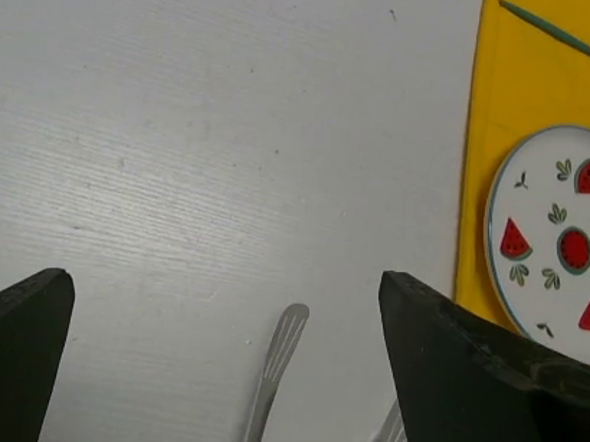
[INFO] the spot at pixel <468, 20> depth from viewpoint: 19.9 in
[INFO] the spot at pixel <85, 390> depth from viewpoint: 13.3 in
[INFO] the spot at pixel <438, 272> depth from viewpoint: 18.0 in
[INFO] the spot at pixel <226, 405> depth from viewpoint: 14.7 in
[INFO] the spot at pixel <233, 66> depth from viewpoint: 16.2 in
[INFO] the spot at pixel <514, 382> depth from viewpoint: 3.1 in
